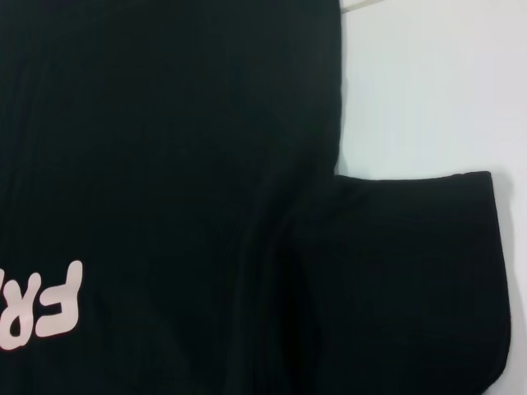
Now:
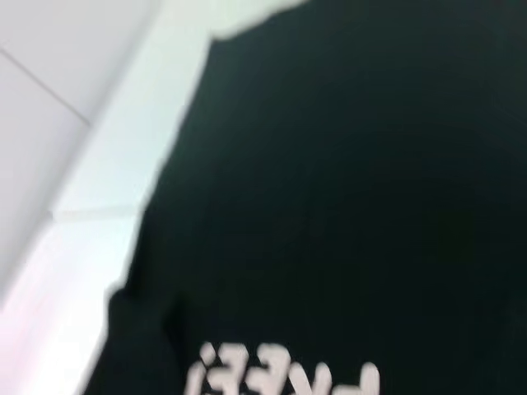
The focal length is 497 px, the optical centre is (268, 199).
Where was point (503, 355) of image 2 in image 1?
[180, 222]
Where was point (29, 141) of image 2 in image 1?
out of view
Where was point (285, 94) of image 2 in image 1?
[5, 17]
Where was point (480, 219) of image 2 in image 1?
[168, 109]
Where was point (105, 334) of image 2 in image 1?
out of view
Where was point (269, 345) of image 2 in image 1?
out of view
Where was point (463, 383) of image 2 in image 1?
[149, 254]
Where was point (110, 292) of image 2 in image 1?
out of view
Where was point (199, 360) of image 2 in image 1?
out of view
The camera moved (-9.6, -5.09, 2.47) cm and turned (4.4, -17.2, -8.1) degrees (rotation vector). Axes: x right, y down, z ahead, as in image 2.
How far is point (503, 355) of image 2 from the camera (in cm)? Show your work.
Same point in image 1: (180, 222)
Lens distortion: small
With the camera's turn undone = (180, 222) rotated by (-4.4, 17.2, 8.1) degrees = (325, 258)
Shift in x = 325 − 503 = -178 px
Pixels from centre = 325 − 268 = 57 px
Depth = (focal length × move right − pixels from centre × move ahead) ÷ shift = (497 × (-9.6) − 57 × 2.47) ÷ (-178) = (-4771.2 − 140.79) ÷ (-178) = -4911.99 ÷ (-178) = 27.6 cm
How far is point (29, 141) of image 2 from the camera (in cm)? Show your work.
Same point in image 1: out of view, so can't triangulate
Estimated depth ≈ 79.5 cm
